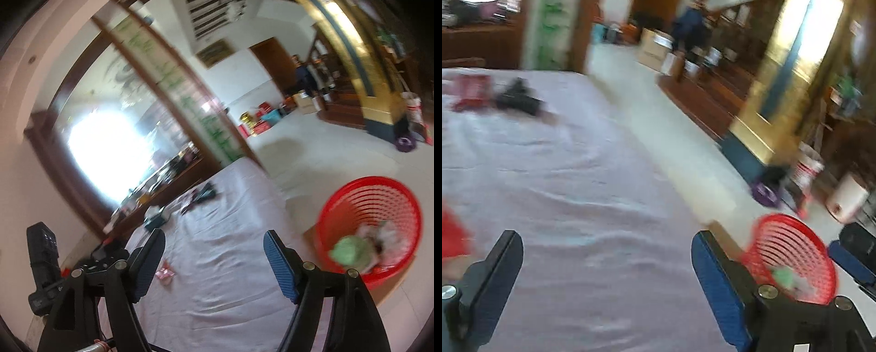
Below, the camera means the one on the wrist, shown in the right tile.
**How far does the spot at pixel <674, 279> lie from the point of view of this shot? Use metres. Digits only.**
0.35

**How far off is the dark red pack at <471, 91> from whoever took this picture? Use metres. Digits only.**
0.50

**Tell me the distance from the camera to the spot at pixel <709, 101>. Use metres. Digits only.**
2.76

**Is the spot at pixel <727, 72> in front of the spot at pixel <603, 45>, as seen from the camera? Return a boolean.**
True

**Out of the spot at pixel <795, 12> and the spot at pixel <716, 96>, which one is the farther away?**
spot at pixel <716, 96>

